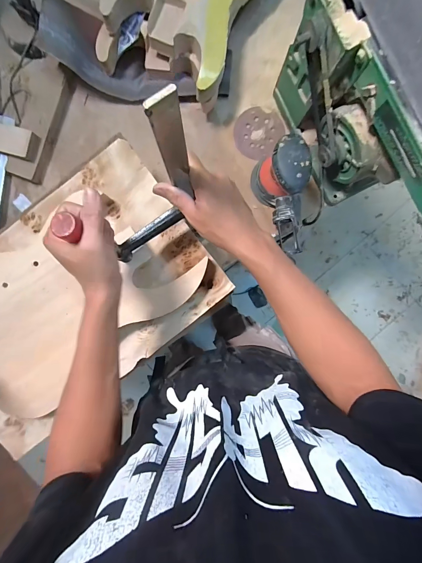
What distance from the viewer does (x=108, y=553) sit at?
0.611 feet

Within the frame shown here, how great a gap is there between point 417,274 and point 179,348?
1.23 meters

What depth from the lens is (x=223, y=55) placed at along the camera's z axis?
1.843 ft

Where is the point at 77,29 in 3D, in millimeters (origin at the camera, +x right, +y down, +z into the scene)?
(-274, -517, 583)

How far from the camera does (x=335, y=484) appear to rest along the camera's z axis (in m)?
0.20

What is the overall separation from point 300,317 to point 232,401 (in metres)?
0.13

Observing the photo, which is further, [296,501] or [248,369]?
[248,369]

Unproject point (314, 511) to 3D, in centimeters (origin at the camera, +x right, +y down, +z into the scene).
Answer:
(6.7, 14.9, 18.4)

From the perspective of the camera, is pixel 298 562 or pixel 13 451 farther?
pixel 13 451

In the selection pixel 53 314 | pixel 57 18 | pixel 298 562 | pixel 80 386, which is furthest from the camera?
pixel 57 18

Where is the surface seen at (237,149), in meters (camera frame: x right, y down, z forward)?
(0.061, -0.308, 0.663)

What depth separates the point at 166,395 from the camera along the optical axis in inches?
16.20

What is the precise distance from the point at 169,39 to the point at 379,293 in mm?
1337

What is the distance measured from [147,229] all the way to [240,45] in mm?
538

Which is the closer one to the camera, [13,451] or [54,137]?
[13,451]

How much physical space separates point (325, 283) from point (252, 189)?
888mm

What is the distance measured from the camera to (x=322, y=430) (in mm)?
268

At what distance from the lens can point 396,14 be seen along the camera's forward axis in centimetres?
40.3

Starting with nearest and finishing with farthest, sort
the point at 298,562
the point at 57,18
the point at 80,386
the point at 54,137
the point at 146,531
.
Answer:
the point at 298,562, the point at 146,531, the point at 80,386, the point at 57,18, the point at 54,137

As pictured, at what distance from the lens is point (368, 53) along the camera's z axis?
409 millimetres

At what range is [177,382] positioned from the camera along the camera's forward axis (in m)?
0.41

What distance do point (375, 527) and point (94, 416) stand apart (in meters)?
0.29

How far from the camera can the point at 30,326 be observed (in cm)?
49.5
